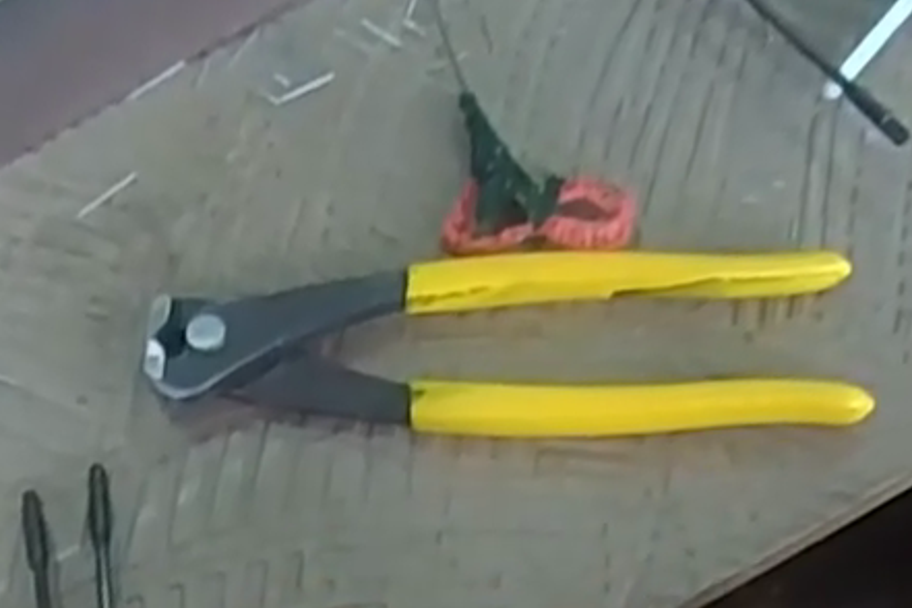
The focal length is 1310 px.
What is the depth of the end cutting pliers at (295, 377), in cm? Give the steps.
Edges: (154, 386), (868, 391)
Real span across the line of sight ≈ 16.9 cm
Span in the image = √((868 − 154)² + (391 − 386)²) = 714 px
Distance from the camera = focal length × real span / span in the image = 1310 × 16.9 / 714 = 31.0 cm
